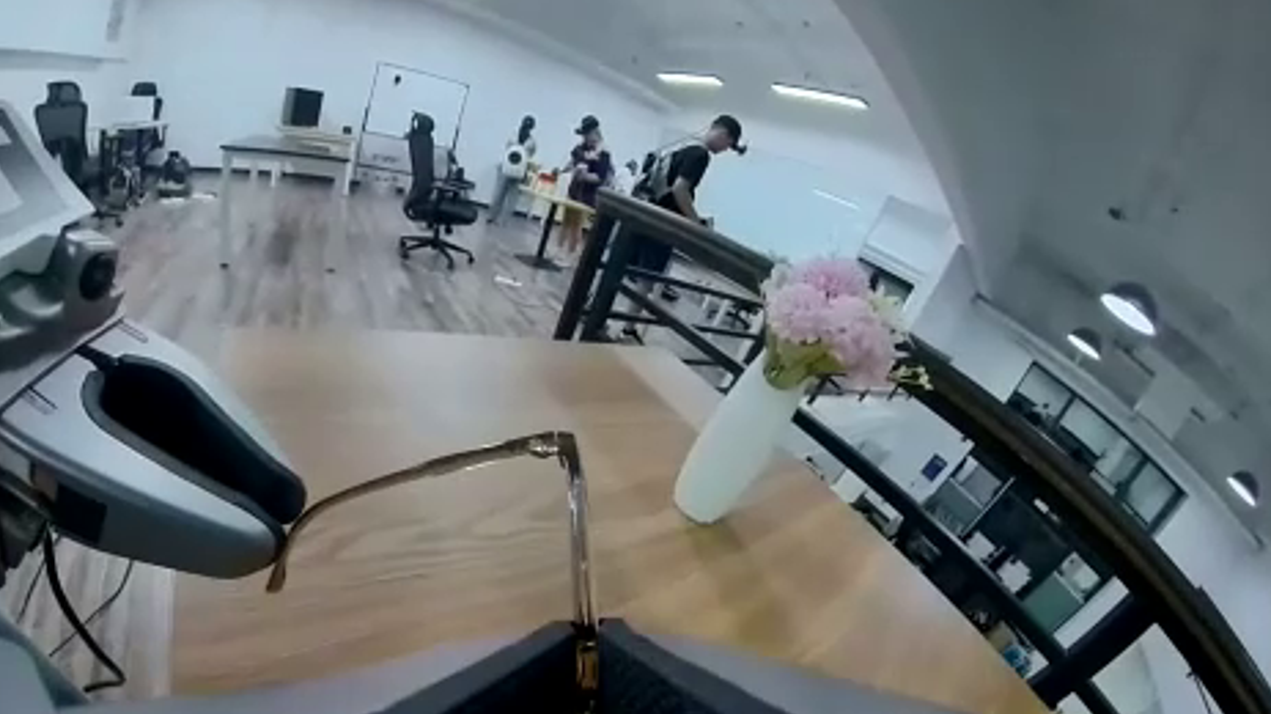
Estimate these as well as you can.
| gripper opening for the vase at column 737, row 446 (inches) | 2.8 |
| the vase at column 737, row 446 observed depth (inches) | 15.5 |
